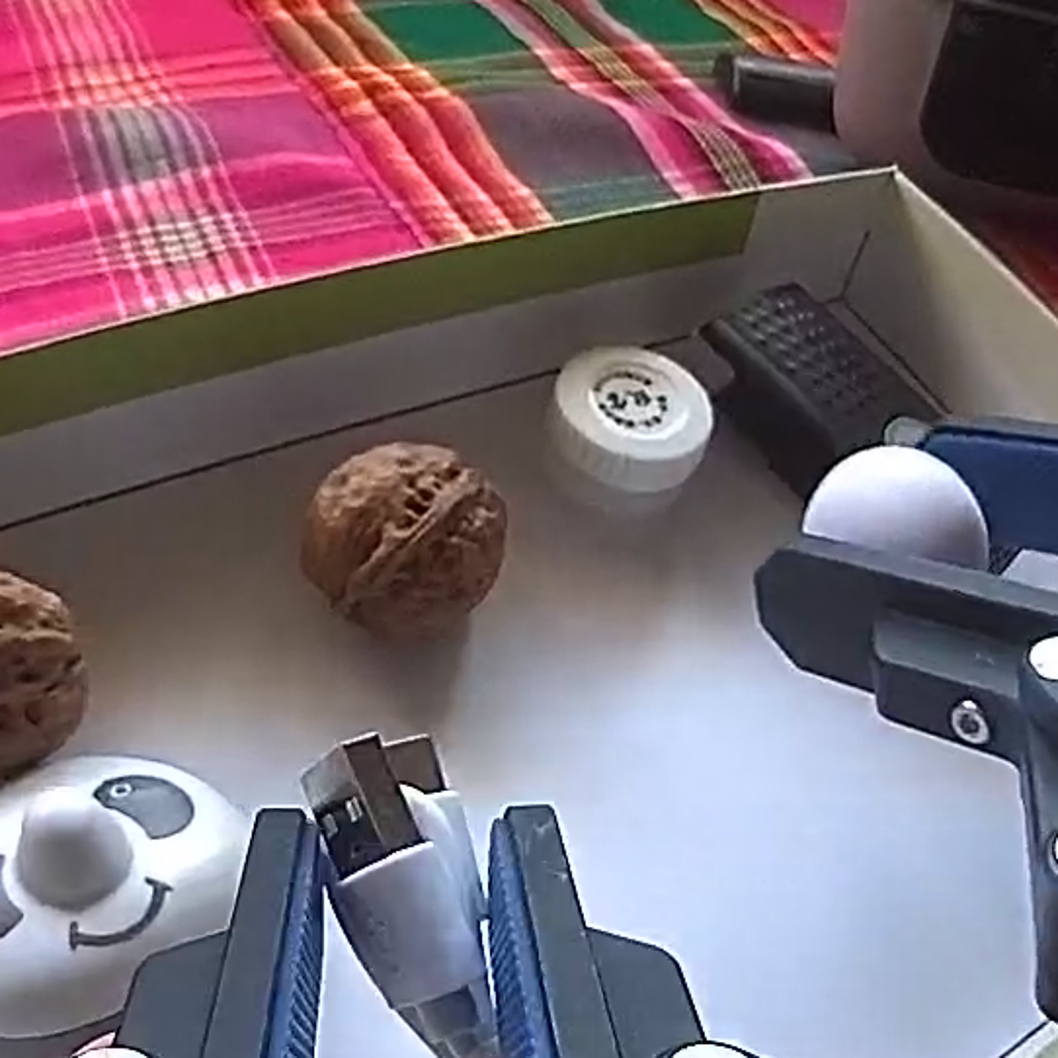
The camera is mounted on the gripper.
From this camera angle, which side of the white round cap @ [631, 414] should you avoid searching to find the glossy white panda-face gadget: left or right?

right

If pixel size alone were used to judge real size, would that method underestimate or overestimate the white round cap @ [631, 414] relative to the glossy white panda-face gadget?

underestimate

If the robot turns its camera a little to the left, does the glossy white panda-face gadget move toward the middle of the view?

yes

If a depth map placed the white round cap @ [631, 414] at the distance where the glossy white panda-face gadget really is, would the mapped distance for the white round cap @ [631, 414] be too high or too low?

too low

